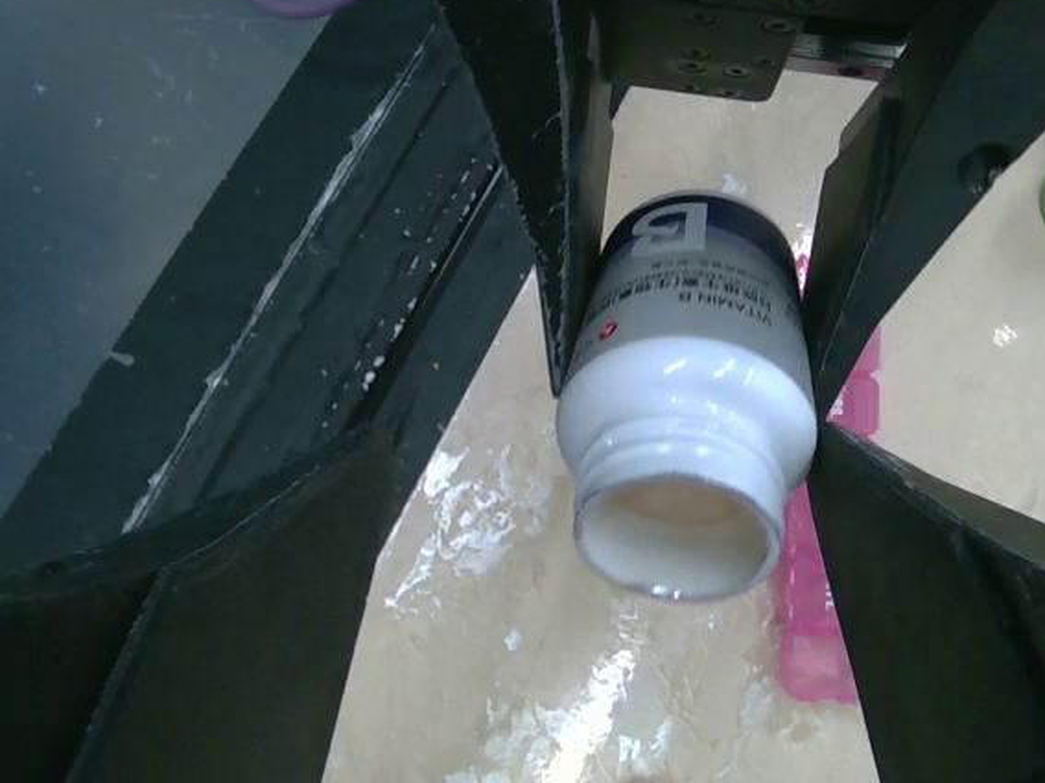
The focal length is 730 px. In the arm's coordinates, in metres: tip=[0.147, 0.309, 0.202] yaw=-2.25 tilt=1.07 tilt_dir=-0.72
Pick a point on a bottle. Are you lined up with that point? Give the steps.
Bottle: pixel (686, 406)
Spot straight below the gripper: (597, 439)
Error right in the picture ~ 0.015 m
Error up in the picture ~ 0.004 m
Picture right, in the arm's axes = (cos(yaw), sin(yaw)) = (cos(-2.25), sin(-2.25)) = (-0.628, -0.778)
Picture up, in the arm's axes = (-sin(yaw), cos(yaw)) = (0.778, -0.628)
Move = error right * picture right + error up * picture up = 0.015 * (-0.628, -0.778) + 0.004 * (0.778, -0.628) = (-0.006, -0.014) m
Goal = tip + move = (0.147, 0.309) + (-0.006, -0.014) = (0.141, 0.295) m
Length of the move = sqrt((-0.006)**2 + (-0.014)**2) = 0.015 m
Lined up (within 0.02 m)? 0.015 < 0.02, so yes
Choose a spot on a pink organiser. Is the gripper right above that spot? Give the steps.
Pink organiser: pixel (813, 658)
Spot straight below the gripper: (597, 439)
Error right in the picture ~ 0.111 m
Error up in the picture ~ -0.085 m
Picture right, in the arm's axes = (cos(yaw), sin(yaw)) = (cos(-2.25), sin(-2.25)) = (-0.628, -0.778)
Picture up, in the arm's axes = (-sin(yaw), cos(yaw)) = (0.778, -0.628)
Move = error right * picture right + error up * picture up = 0.111 * (-0.628, -0.778) + (-0.085) * (0.778, -0.628) = (-0.136, -0.033) m
Goal = tip + move = (0.147, 0.309) + (-0.136, -0.033) = (0.011, 0.276) m
Length of the move = sqrt((-0.136)**2 + (-0.033)**2) = 0.140 m
Lined up (within 0.02 m)? 0.140 >= 0.02, so no
